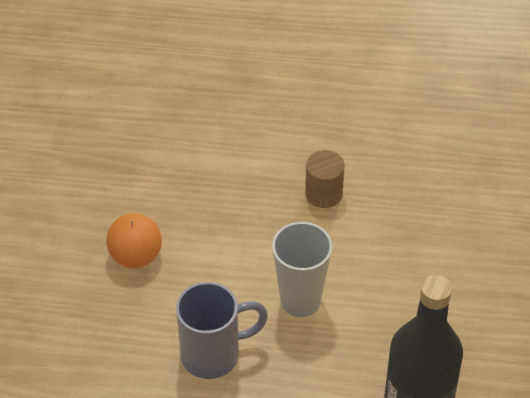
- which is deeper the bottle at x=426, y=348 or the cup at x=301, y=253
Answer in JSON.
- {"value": "cup"}
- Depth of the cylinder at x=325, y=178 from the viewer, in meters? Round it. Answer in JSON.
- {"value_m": 1.8}
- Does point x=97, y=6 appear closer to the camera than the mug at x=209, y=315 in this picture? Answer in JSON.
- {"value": false}
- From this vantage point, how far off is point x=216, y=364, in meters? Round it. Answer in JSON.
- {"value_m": 1.7}
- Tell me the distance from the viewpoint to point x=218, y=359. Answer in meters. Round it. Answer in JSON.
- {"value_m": 1.7}
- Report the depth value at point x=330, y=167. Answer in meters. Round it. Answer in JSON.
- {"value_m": 1.8}
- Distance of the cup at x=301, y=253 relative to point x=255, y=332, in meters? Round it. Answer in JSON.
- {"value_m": 0.1}
